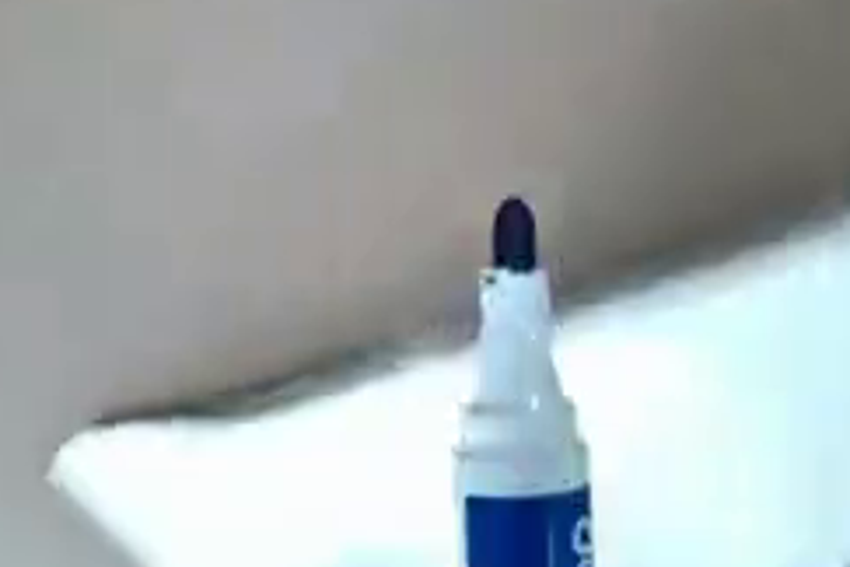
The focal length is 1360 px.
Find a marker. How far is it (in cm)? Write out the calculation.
Location: (522, 460)
Edges: (464, 527), (589, 522)
Apparent span = √((589 − 464)² + (527 − 522)²) = 125 px
Real span ≈ 1.3 cm
Depth = focal length × real span / apparent span = 1360 × 1.3 / 125 = 14.1 cm
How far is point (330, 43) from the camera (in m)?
0.261
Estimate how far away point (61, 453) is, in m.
0.397
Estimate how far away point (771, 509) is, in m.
0.294
